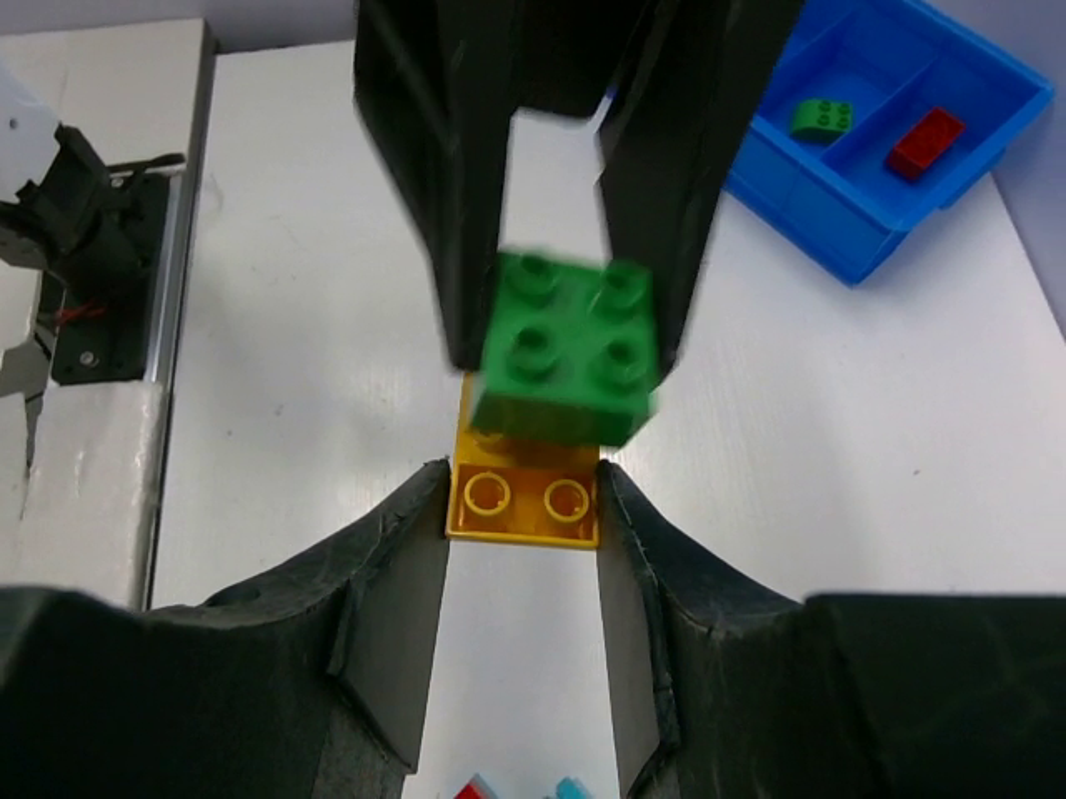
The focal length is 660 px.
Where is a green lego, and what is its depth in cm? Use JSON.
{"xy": [568, 375], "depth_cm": 11.4}
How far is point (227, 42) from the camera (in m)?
0.67
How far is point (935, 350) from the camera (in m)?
0.50
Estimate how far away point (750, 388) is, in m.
0.49
